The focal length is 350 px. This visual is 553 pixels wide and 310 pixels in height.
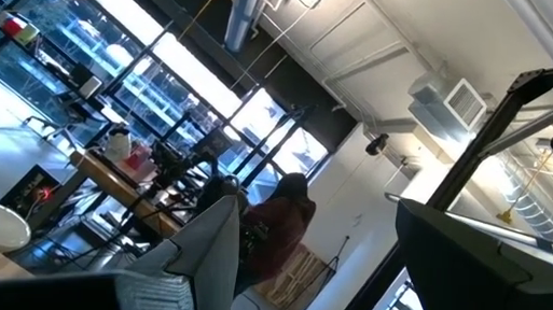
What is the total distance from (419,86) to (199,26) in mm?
3064

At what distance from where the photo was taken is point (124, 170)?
205.9cm

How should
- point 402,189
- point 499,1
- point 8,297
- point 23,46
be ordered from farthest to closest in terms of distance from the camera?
point 402,189, point 23,46, point 499,1, point 8,297

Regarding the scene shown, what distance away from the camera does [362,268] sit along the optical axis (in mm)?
4735

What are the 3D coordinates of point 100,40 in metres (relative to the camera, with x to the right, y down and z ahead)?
(-2.117, -1.388, 4.339)

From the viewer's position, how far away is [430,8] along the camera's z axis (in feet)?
8.726

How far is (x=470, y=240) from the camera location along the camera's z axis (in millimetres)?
72

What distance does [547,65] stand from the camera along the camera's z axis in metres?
2.280

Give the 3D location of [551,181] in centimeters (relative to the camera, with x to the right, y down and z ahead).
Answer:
(252.4, 24.3, 302.1)

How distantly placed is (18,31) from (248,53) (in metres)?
2.551

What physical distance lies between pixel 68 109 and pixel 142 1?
1622mm

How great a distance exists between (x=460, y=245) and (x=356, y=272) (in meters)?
5.035

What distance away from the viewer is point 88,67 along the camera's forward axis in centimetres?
428.8

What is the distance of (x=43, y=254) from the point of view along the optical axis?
2.218m

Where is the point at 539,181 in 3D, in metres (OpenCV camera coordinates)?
(2.460, 0.248, 3.086)

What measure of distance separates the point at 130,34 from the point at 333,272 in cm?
418.1

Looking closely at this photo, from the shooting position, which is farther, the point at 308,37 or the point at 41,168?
the point at 308,37

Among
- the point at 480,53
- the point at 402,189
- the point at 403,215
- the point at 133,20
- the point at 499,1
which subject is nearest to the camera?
the point at 403,215

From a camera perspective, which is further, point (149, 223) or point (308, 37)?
point (308, 37)

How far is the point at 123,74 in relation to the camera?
4410 millimetres

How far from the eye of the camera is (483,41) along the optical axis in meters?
2.532

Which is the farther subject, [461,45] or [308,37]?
[308,37]

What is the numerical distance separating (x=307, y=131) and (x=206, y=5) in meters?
2.208
